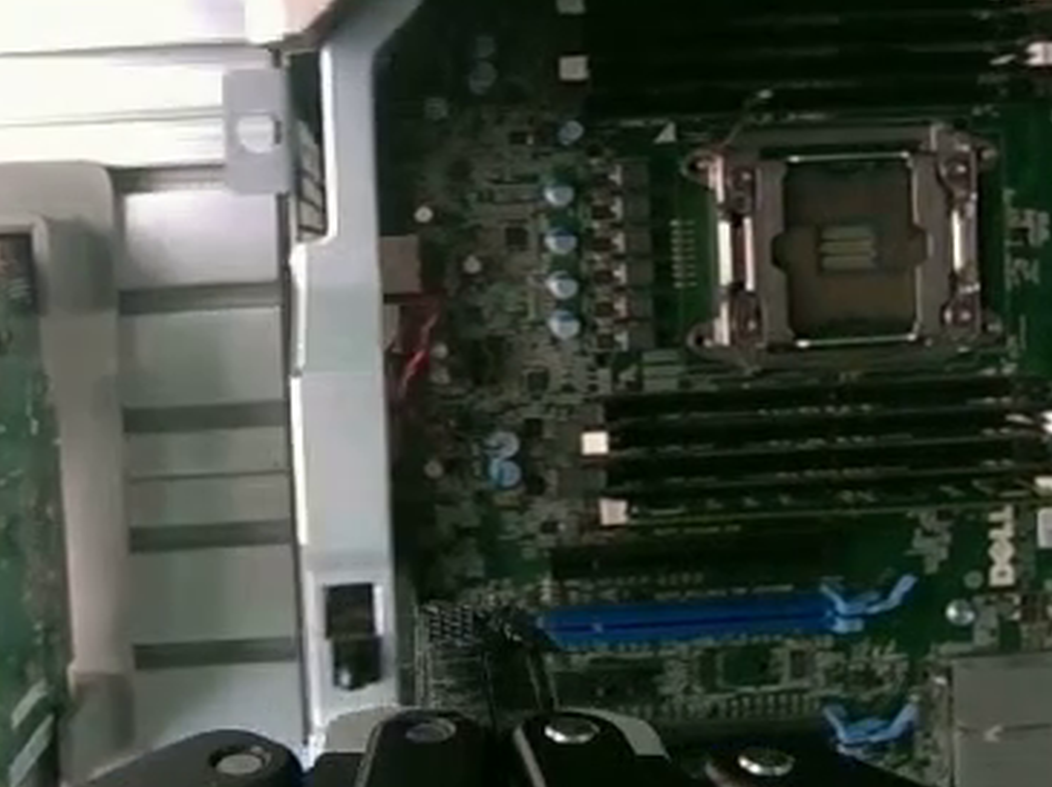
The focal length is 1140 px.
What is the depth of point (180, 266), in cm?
37.8
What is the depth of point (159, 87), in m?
0.376
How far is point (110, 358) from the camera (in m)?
0.375
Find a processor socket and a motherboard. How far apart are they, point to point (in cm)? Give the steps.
Processor socket: pixel (848, 226), depth ≈ 36.2 cm
Motherboard: pixel (828, 309), depth ≈ 36.2 cm
Gap in the image plane ≈ 2.7 cm
Depth gap = 36.2 - 36.2 = 0.0 cm
Distance = √(gap in the image plane² + depth gap²) = √(2.7² + 0.0²) = 2.7 cm
